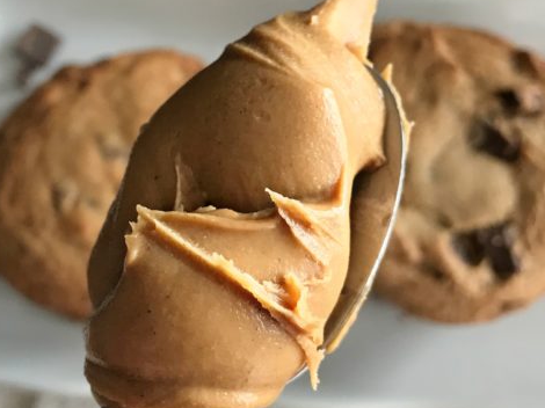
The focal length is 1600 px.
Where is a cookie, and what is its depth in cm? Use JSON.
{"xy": [484, 174], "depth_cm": 40.1}
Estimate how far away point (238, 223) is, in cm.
30.1
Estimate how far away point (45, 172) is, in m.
0.417
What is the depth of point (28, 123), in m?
0.423
